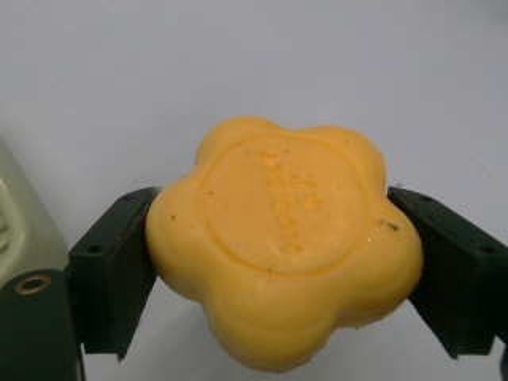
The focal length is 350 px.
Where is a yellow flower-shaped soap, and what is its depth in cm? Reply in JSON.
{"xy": [284, 243], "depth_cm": 6.7}
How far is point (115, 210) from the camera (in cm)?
8.4
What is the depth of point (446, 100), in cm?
21.0
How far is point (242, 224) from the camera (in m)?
0.070
